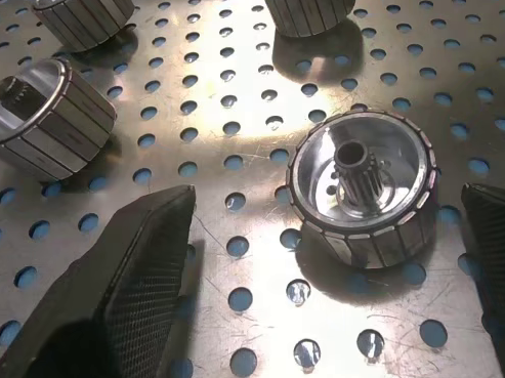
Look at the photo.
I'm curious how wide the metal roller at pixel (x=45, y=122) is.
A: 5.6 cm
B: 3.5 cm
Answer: B: 3.5 cm
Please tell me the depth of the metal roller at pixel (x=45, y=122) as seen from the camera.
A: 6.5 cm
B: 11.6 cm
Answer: B: 11.6 cm
